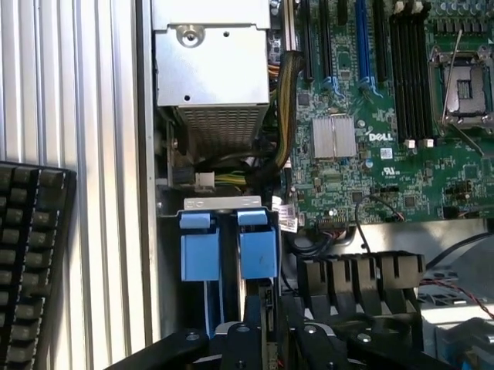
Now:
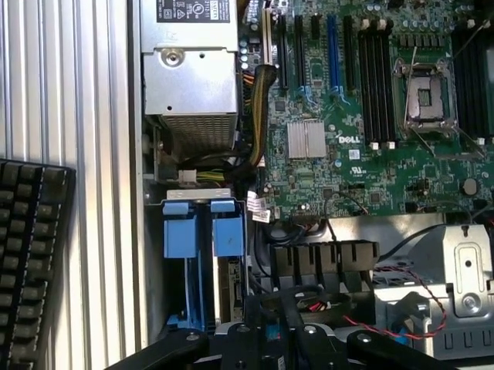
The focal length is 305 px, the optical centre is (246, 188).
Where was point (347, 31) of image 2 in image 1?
[378, 16]
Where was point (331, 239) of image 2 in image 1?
[363, 249]
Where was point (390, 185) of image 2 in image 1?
[426, 187]
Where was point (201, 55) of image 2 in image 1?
[225, 34]
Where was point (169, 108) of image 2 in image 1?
[186, 98]
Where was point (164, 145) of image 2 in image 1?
[178, 143]
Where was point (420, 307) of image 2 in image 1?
[491, 339]
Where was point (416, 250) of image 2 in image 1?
[462, 262]
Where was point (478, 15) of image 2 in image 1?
out of view
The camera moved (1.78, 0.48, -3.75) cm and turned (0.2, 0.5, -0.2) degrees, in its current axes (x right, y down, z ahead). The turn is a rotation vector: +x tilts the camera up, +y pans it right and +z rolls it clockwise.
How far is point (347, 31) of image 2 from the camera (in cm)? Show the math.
Match in image 1: (378, 16)
Lens distortion: small
With the camera's turn undone = (378, 16) rotated by (-0.2, -0.5, 0.2) degrees = (375, 18)
Shift in x = 375 - 347 = 28 px
Pixels from centre = 375 - 246 = 129 px
Depth = (focal length · move right - pixels from centre · move ahead) / shift = (305 · 1.78 - 129 · (-3.75)) / 28 = (542.9 - (-483.75)) / 28 = 1026.65 / 28 = 36.7 cm
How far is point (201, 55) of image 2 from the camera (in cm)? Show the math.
Match in image 1: (225, 34)
Lens distortion: small
With the camera's turn undone = (225, 34) rotated by (-0.2, -0.5, 0.2) degrees = (223, 35)
Shift in x = 223 - 201 = 22 px
Pixels from centre = 223 - 246 = -23 px
Depth = (focal length · move right - pixels from centre · move ahead) / shift = (305 · 1.78 - (-23) · (-3.75)) / 22 = (542.9 - 86.25) / 22 = 456.65 / 22 = 20.8 cm
